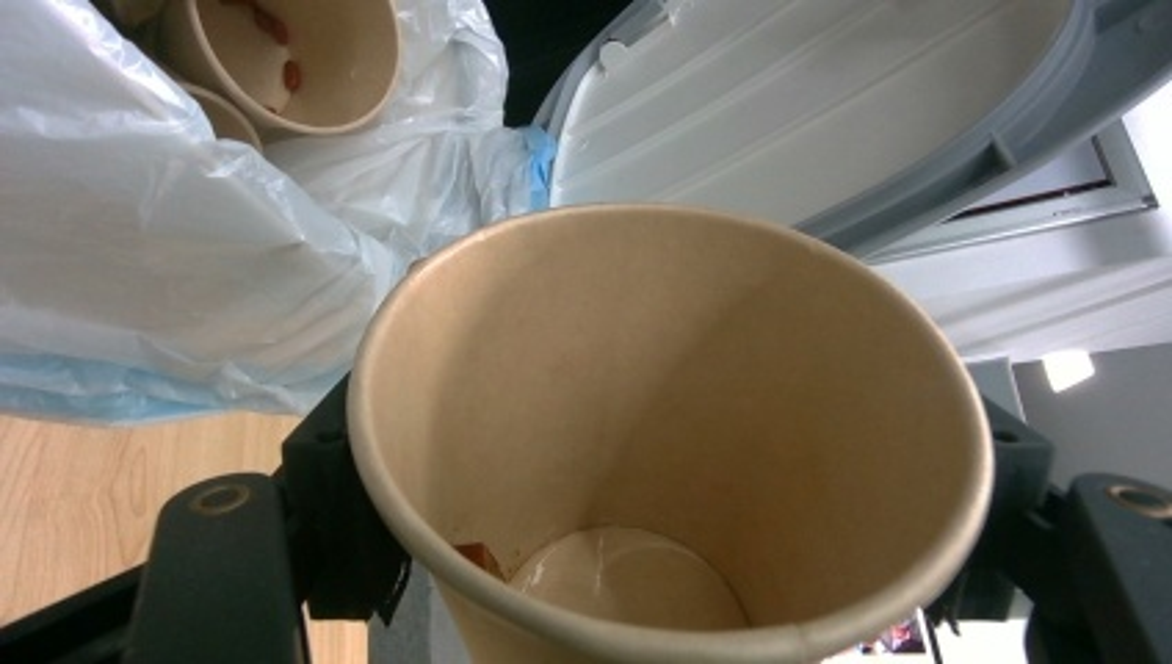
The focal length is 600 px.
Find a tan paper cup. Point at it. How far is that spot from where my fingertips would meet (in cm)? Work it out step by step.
Where the fingertips would meet: pixel (631, 366), depth ≈ 11.2 cm
Tan paper cup: pixel (670, 446), depth ≈ 13.9 cm
Forward = object depth − fingertip depth = 13.9 − 11.2 = 2.7 cm
Right of the fingertips ≈ 1.1 cm
Down from the fingertips ≈ 2.0 cm
Total distance = √(forward² + right² + down²) = √(2.7² + 1.1² + 2.0²) = 3.5 cm
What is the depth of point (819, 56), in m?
0.179
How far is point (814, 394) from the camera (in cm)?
9.7
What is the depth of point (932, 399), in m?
0.076
